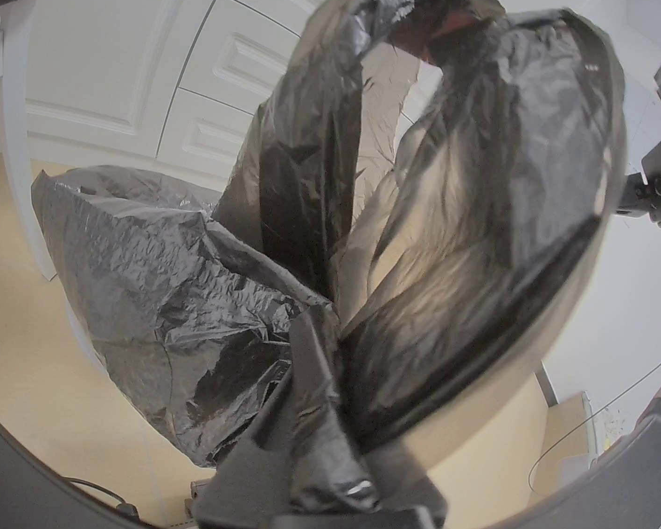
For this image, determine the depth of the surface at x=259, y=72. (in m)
around 0.352 meters
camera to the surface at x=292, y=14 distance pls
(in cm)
around 27.5 centimeters
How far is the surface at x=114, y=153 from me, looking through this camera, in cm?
around 37.2 centimeters
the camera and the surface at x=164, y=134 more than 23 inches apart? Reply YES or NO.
NO
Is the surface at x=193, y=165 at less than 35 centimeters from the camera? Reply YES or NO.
NO
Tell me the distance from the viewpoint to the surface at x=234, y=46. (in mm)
around 295 millimeters
